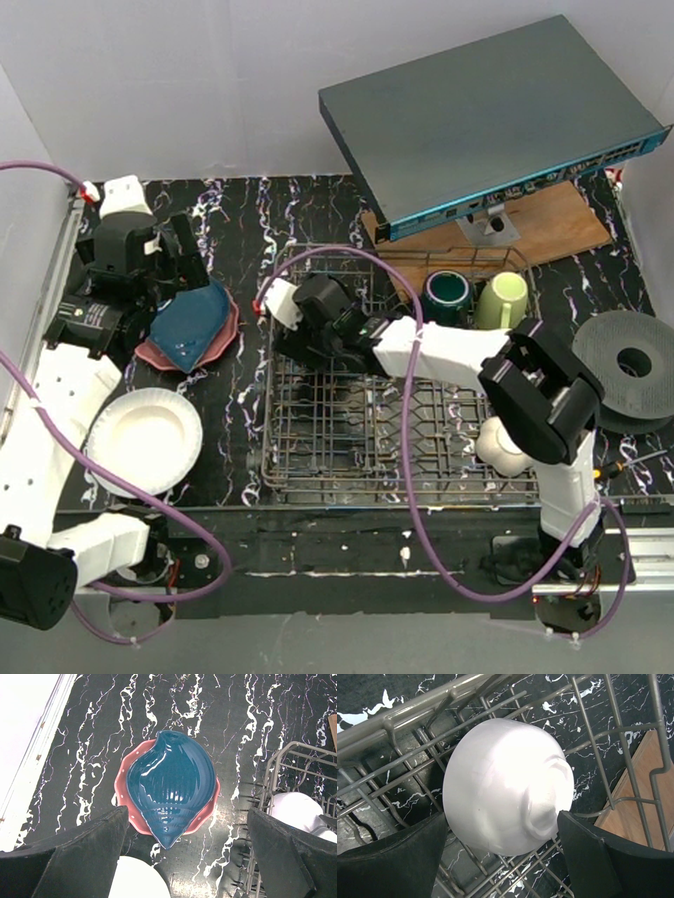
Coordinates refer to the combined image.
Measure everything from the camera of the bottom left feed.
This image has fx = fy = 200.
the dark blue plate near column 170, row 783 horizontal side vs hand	left
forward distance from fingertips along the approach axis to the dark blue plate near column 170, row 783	155 mm
